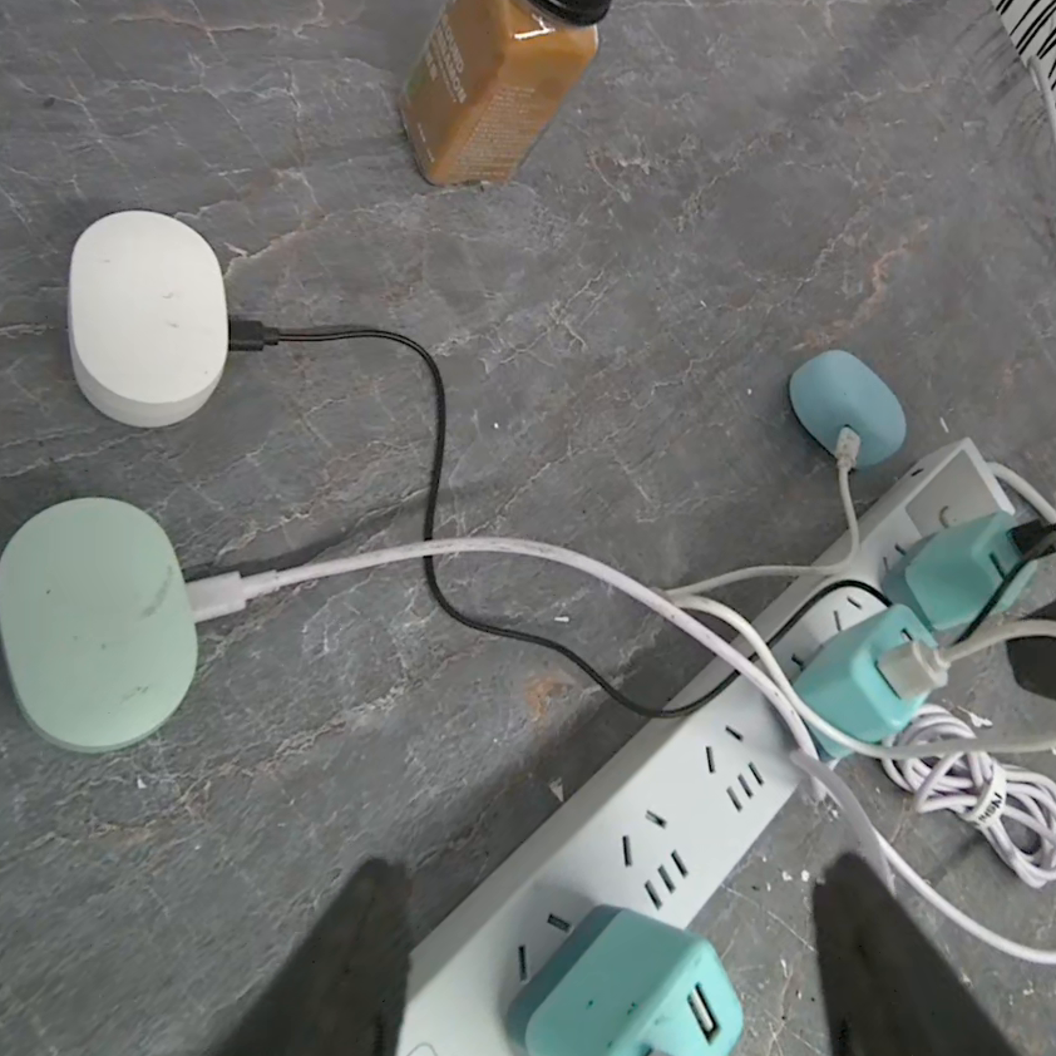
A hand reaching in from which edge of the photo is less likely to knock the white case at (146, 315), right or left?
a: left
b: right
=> b
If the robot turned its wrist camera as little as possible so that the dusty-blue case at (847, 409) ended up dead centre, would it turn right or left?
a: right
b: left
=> a
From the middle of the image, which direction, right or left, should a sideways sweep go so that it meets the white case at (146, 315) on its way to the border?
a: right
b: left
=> b
